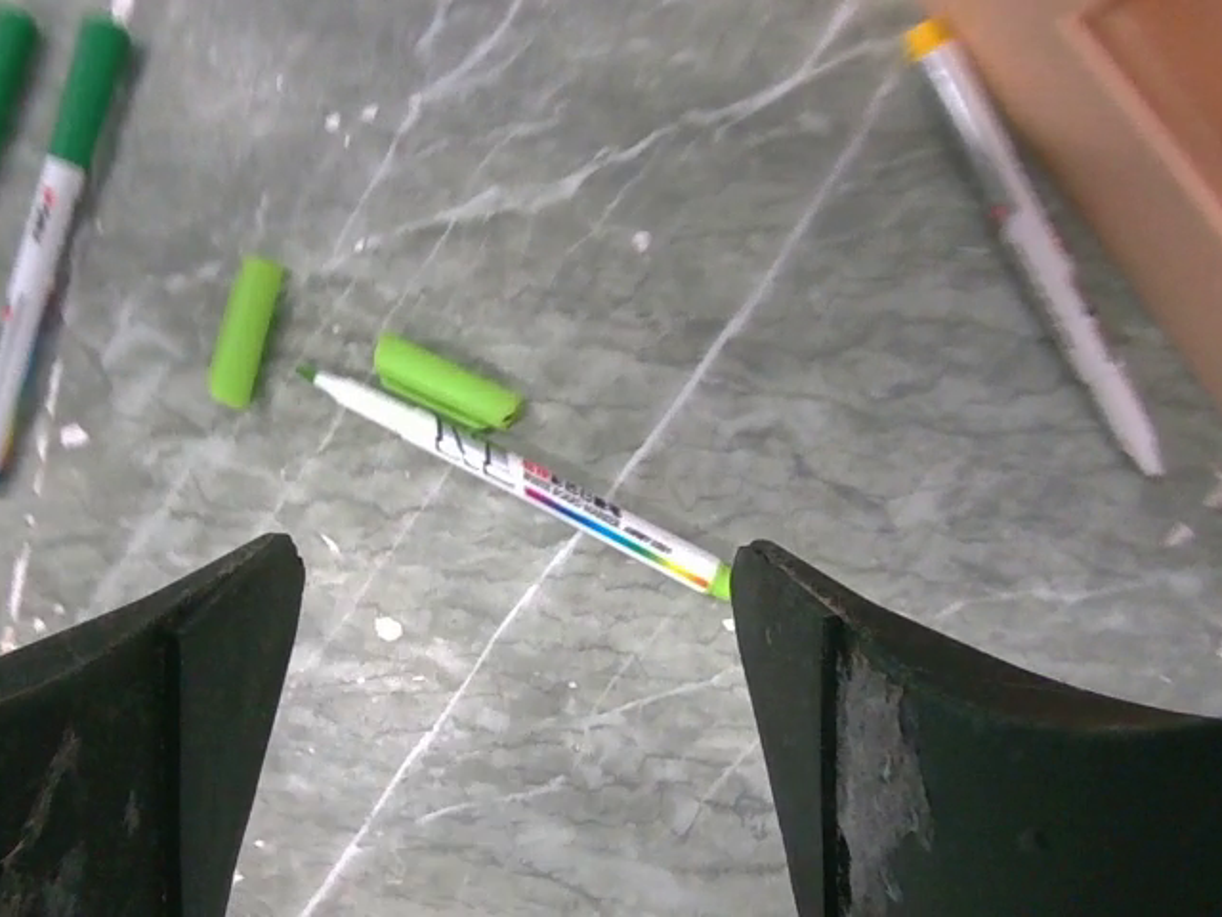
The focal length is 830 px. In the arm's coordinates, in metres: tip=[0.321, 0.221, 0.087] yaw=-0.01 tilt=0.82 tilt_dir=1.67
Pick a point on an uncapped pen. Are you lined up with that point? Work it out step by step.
Uncapped pen: at (524, 478)
Going straight down, the gripper lands at: (562, 504)
Gap right in the image: about -0.011 m
Gap up in the image: about 0.008 m
Image right, in the arm's axes = (cos(yaw), sin(yaw)) = (cos(-0.01), sin(-0.01)) = (1.000, -0.010)
Image up, in the arm's axes = (-sin(yaw), cos(yaw)) = (0.010, 1.000)
Move = gap right * image right + gap up * image up = -0.011 * (1.000, -0.010) + 0.008 * (0.010, 1.000) = (-0.011, 0.008) m
Goal = tip + move = (0.321, 0.221) + (-0.011, 0.008) = (0.310, 0.229) m
Distance to move = sqrt((-0.011)^2 + 0.008^2) = 0.014 m
Lined up (within 0.02 m)? 0.014 < 0.02, so yes
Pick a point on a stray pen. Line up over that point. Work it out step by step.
Stray pen: at (1039, 249)
Going straight down, the gripper lands at: (562, 504)
Gap right in the image: about 0.120 m
Gap up in the image: about 0.067 m
Image right, in the arm's axes = (cos(yaw), sin(yaw)) = (cos(-0.01), sin(-0.01)) = (1.000, -0.010)
Image up, in the arm's axes = (-sin(yaw), cos(yaw)) = (0.010, 1.000)
Move = gap right * image right + gap up * image up = 0.120 * (1.000, -0.010) + 0.067 * (0.010, 1.000) = (0.121, 0.066) m
Goal = tip + move = (0.321, 0.221) + (0.121, 0.066) = (0.442, 0.287) m
Distance to move = sqrt(0.121^2 + 0.066^2) = 0.138 m
Lined up before the move (within 0.02 m)? 0.138 >= 0.02, so no
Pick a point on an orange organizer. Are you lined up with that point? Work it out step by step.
Orange organizer: at (1194, 211)
Going straight down, the gripper lands at: (562, 504)
Gap right in the image: about 0.138 m
Gap up in the image: about 0.069 m
Image right, in the arm's axes = (cos(yaw), sin(yaw)) = (cos(-0.01), sin(-0.01)) = (1.000, -0.010)
Image up, in the arm's axes = (-sin(yaw), cos(yaw)) = (0.010, 1.000)
Move = gap right * image right + gap up * image up = 0.138 * (1.000, -0.010) + 0.069 * (0.010, 1.000) = (0.139, 0.068) m
Goal = tip + move = (0.321, 0.221) + (0.139, 0.068) = (0.460, 0.289) m
Distance to move = sqrt(0.139^2 + 0.068^2) = 0.155 m
Lined up (within 0.02 m)? 0.155 >= 0.02, so no
